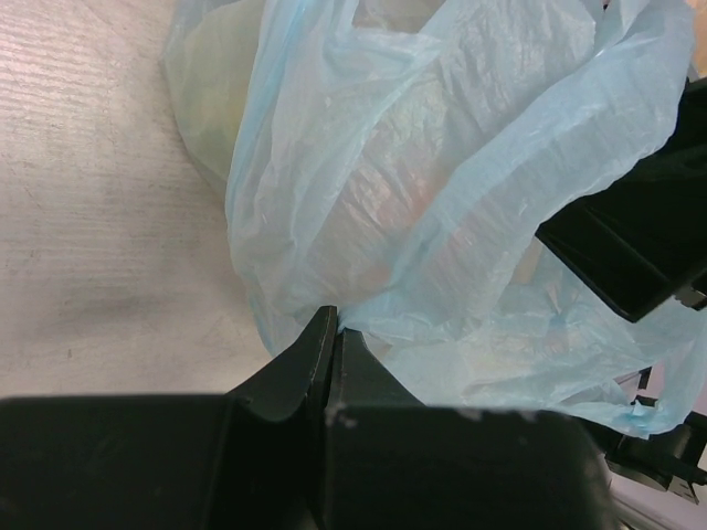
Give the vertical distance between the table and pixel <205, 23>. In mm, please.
0
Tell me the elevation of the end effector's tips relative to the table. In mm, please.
89
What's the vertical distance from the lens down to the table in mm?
199
